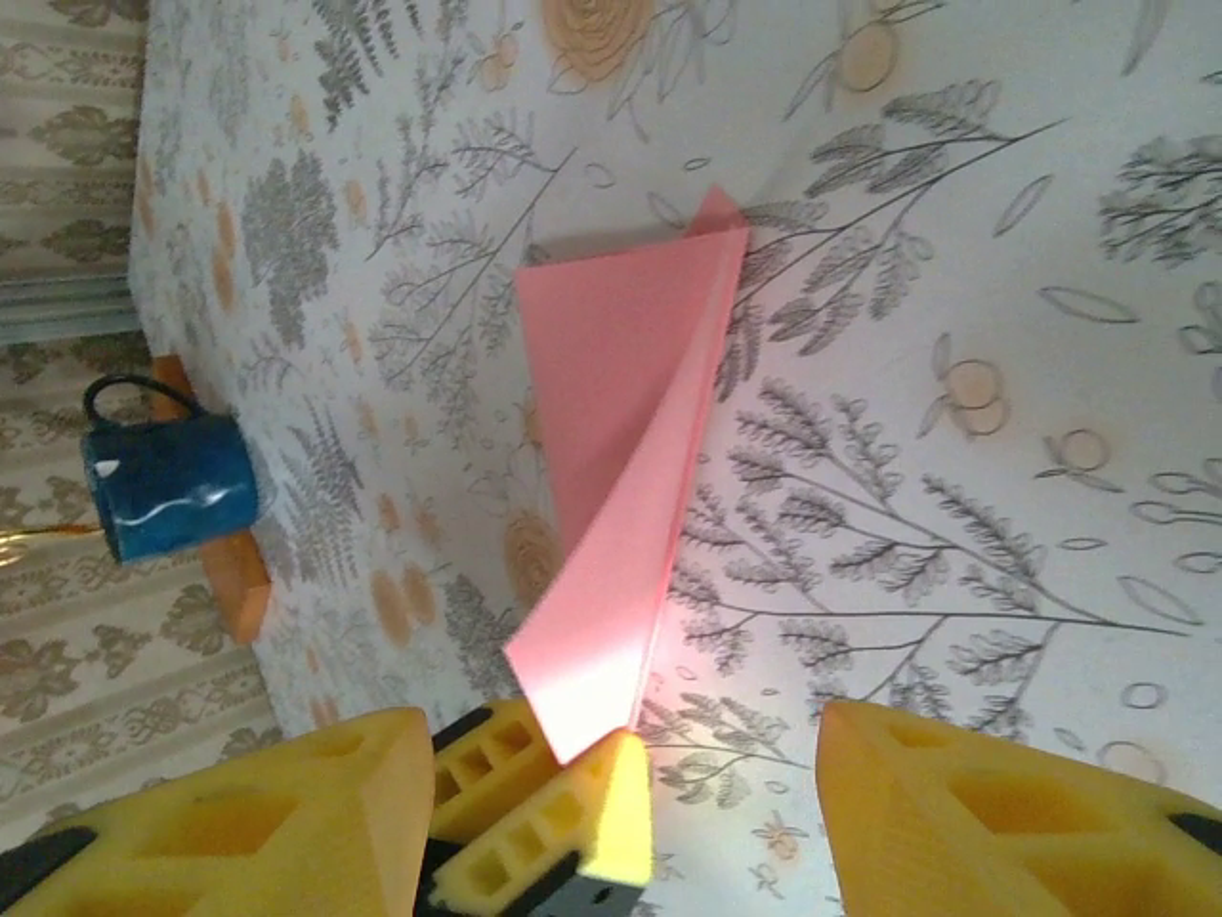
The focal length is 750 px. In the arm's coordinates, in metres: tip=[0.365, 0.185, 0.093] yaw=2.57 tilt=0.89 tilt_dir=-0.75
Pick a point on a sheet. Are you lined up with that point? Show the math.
Sheet: pixel (951, 516)
Going straight down, the gripper lands at: (943, 561)
Error right in the image: about 0.001 m
Error up in the image: about 0.009 m
Image right, in the arm's axes = (cos(yaw), sin(yaw)) = (cos(2.57), sin(2.57)) = (-0.841, 0.541)
Image up, in the arm's axes = (-sin(yaw), cos(yaw)) = (-0.541, -0.841)
Move = error right * image right + error up * image up = 0.001 * (-0.841, 0.541) + 0.009 * (-0.541, -0.841) = (-0.006, -0.007) m
New position = tip + move = (0.365, 0.185) + (-0.006, -0.007) = (0.359, 0.178) m
Distance to move = sqrt((-0.006)^2 + (-0.007)^2) = 0.009 m
Lined up (within 0.02 m)? 0.009 < 0.02, so yes
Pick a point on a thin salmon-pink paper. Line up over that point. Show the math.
Thin salmon-pink paper: pixel (625, 329)
Going straight down, the gripper lands at: (943, 561)
Error right in the image: about -0.084 m
Error up in the image: about 0.036 m
Image right, in the arm's axes = (cos(yaw), sin(yaw)) = (cos(2.57), sin(2.57)) = (-0.841, 0.541)
Image up, in the arm's axes = (-sin(yaw), cos(yaw)) = (-0.541, -0.841)
Move = error right * image right + error up * image up = -0.084 * (-0.841, 0.541) + 0.036 * (-0.541, -0.841) = (0.051, -0.076) m
New position = tip + move = (0.365, 0.185) + (0.051, -0.076) = (0.416, 0.109) m
Distance to move = sqrt(0.051^2 + (-0.076)^2) = 0.092 m
Lined up to begin with (within 0.02 m)? 0.092 >= 0.02, so no
